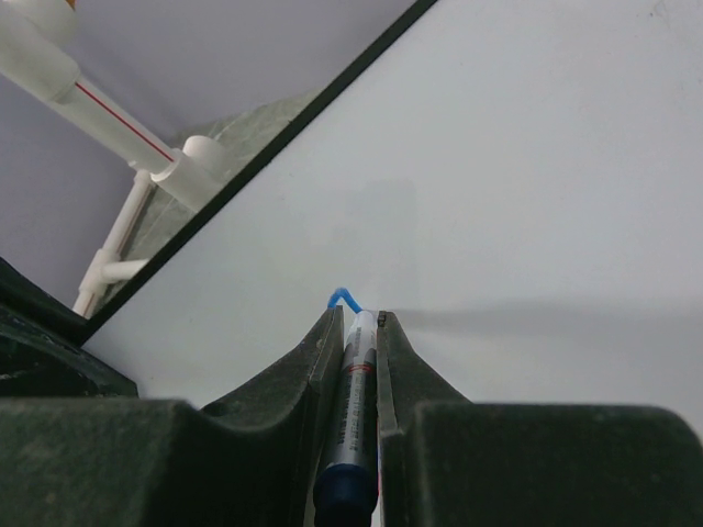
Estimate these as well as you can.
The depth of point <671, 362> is 19.7 cm.
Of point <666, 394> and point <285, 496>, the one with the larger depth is point <666, 394>.
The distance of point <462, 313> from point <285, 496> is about 14.8 cm.
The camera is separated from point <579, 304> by 19.6 cm.
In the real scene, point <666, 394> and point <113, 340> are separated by 24.1 cm, point to point.
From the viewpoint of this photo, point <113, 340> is 21.0 cm away.
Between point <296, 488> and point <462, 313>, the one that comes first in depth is point <296, 488>.
